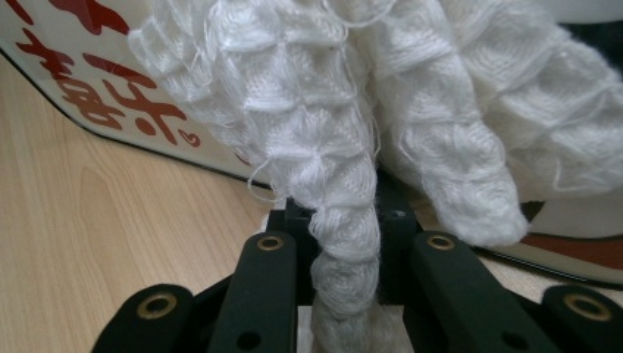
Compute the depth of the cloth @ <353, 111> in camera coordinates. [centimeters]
7.2 cm, roughly.
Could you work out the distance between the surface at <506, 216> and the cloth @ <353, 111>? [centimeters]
They're about 4.2 cm apart.
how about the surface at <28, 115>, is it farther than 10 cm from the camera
Yes.
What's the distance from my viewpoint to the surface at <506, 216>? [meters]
I'd say 0.071 m.
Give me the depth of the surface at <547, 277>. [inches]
Maybe 4.5 in.
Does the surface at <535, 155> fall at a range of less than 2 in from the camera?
No.
